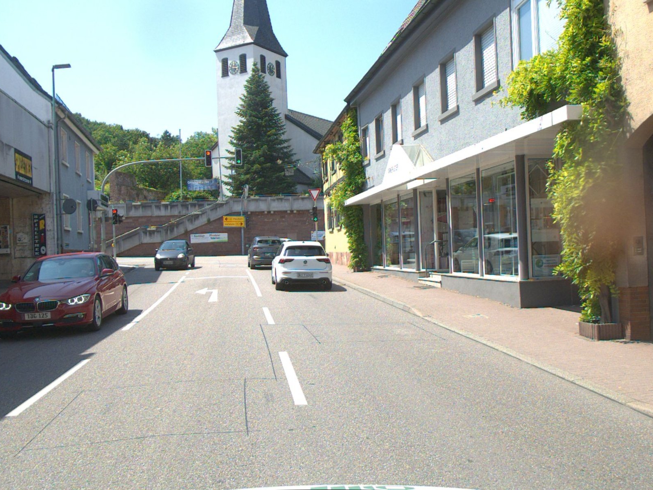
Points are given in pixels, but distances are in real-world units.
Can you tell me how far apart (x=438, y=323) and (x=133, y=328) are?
5673 millimetres

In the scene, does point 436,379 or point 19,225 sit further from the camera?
point 19,225

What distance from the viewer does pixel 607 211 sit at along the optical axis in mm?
9378

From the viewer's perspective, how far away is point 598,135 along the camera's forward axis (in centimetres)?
933

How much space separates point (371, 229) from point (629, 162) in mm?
17425

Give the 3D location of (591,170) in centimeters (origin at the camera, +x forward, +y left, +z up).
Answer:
(931, -374, 100)

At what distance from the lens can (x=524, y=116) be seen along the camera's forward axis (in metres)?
11.9

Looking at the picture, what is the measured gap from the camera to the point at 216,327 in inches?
460

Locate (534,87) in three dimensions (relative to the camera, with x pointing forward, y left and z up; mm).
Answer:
(10892, -3449, 2474)

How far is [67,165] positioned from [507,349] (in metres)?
24.5

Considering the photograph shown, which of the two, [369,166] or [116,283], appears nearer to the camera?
[116,283]

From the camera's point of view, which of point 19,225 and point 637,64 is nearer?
point 637,64

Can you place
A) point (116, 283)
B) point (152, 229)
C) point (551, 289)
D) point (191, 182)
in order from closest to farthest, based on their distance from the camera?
point (551, 289) < point (116, 283) < point (152, 229) < point (191, 182)

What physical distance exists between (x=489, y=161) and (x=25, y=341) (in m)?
9.81

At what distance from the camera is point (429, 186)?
20.1 meters

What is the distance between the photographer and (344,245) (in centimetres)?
3285

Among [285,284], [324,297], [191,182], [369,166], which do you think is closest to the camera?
[324,297]

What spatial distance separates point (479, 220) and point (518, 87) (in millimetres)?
5427

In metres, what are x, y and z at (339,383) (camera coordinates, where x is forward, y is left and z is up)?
(7.25, -0.15, -1.45)

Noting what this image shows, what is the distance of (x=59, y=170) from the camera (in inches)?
1073

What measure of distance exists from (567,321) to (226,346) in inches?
225

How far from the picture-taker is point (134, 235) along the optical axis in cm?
6195

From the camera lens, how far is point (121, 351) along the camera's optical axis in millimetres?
9770
